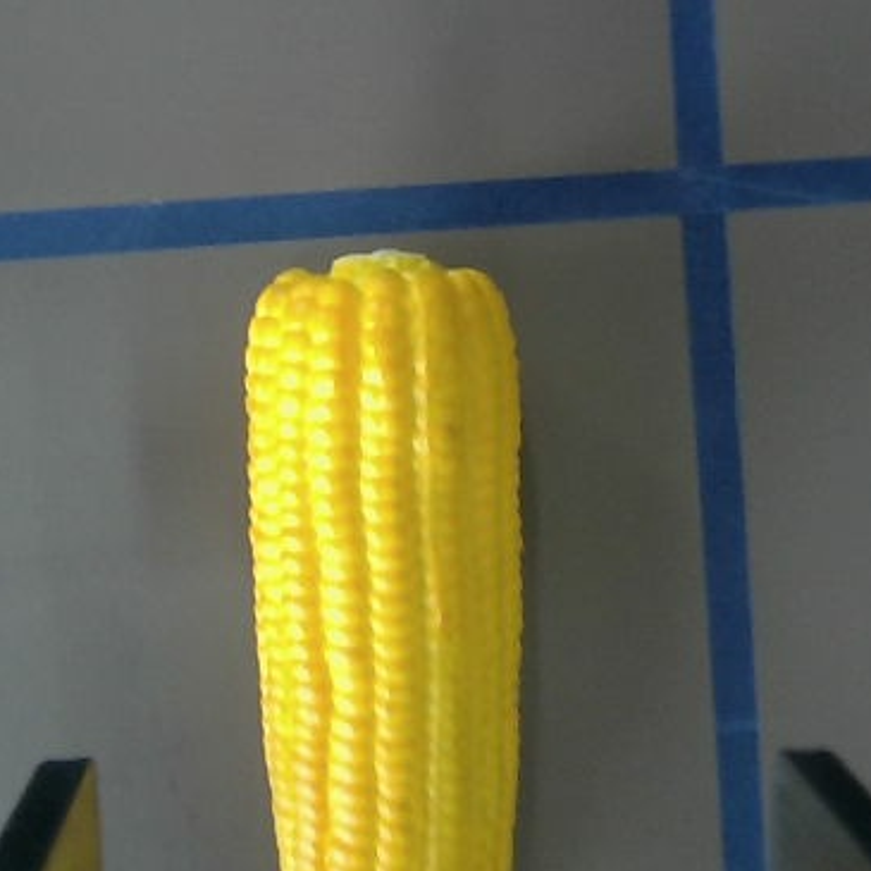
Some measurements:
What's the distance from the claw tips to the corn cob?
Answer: 0.039m
